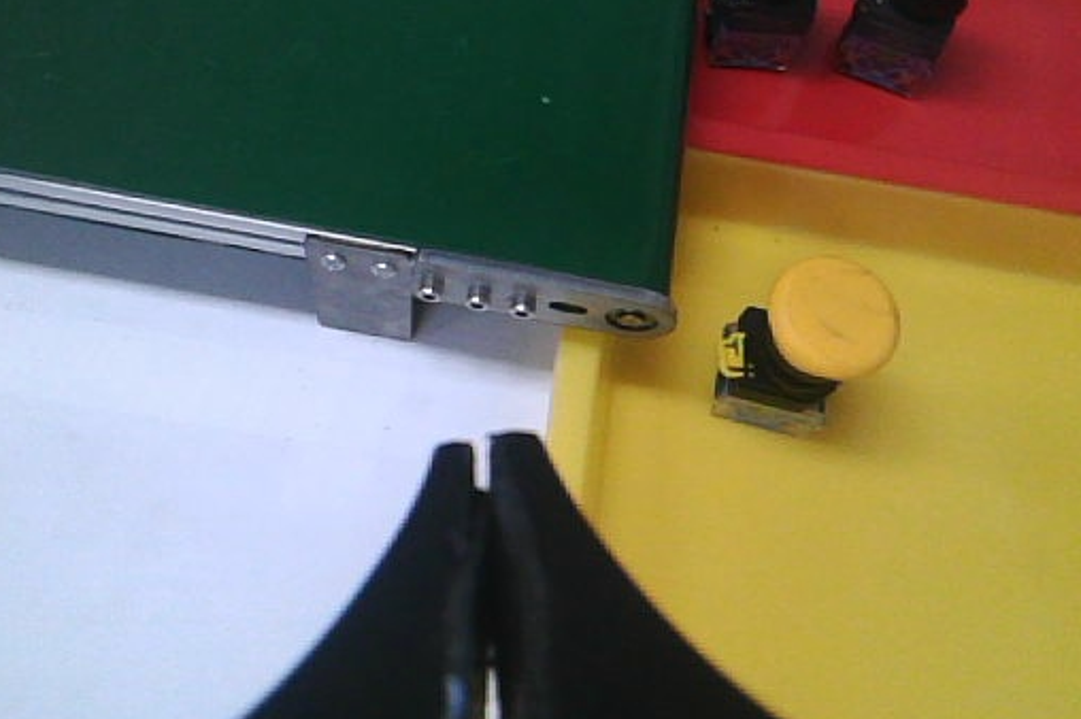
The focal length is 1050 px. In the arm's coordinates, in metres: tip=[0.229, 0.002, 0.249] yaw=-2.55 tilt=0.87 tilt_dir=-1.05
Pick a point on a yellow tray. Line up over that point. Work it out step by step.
Yellow tray: at (996, 603)
Spot straight below the gripper: (439, 712)
Gap right in the picture: about 0.180 m
Gap up in the picture: about 0.032 m
Picture right, in the arm's axes = (cos(yaw), sin(yaw)) = (cos(-2.55), sin(-2.55)) = (-0.830, -0.558)
Picture up, in the arm's axes = (-sin(yaw), cos(yaw)) = (0.558, -0.830)
Move = gap right * picture right + gap up * picture up = 0.180 * (-0.830, -0.558) + 0.032 * (0.558, -0.830) = (-0.132, -0.127) m
New position = tip + move = (0.229, 0.002) + (-0.132, -0.127) = (0.097, -0.125) m
Length of the move = sqrt((-0.132)^2 + (-0.127)^2) = 0.183 m
Already lined up (within 0.02 m)? 0.183 >= 0.02, so no
